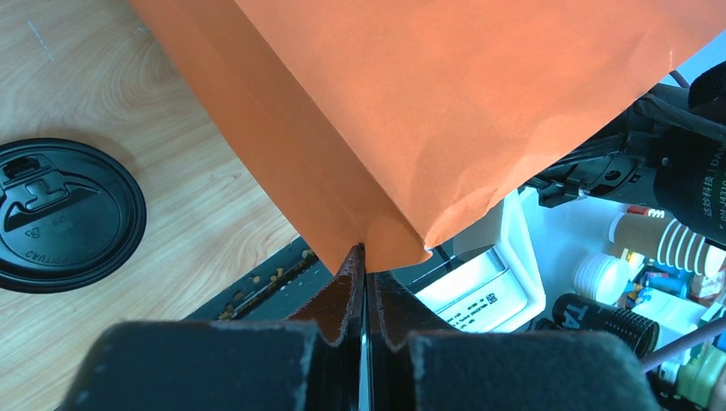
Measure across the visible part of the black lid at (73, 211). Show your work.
Physical size ≈ 9.2 cm
Edge pixels: (73, 141), (73, 288)
Apparent size = 288 − 141 = 147 px
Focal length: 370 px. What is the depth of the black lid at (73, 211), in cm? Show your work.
Distance = focal length × physical size ÷ apparent size = 370 × 9.2 ÷ 147 = 23.2 cm
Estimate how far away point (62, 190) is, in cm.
22.3
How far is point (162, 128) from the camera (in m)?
0.266
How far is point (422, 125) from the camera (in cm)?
10.5
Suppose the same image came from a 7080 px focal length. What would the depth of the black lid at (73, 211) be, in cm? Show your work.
Distance = focal length × physical size ÷ apparent size = 7080 × 9.2 ÷ 147 = 443.1 cm
